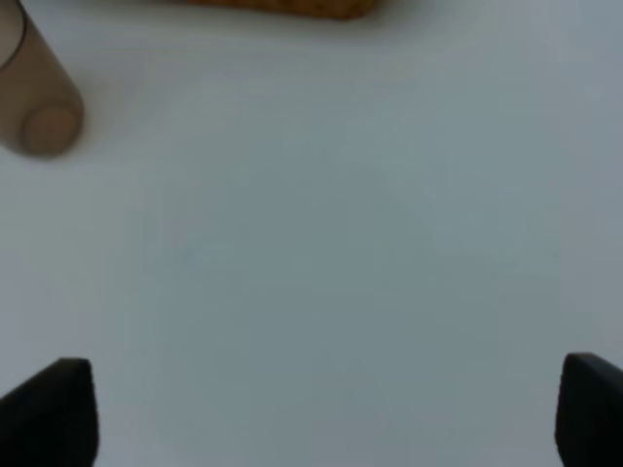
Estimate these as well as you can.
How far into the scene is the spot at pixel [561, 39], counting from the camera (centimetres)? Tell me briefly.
It's about 43.8 cm away.
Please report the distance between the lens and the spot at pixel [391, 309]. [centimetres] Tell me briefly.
That's 37.9 cm.
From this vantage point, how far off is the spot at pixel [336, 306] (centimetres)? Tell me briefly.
Roughly 38.0 cm from the viewpoint.
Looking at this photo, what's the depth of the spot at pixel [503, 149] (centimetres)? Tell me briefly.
The depth is 41.3 cm.
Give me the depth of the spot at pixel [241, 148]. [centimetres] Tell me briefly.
It's about 41.8 cm away.
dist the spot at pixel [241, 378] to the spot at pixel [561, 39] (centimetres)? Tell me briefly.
About 33.1 cm apart.
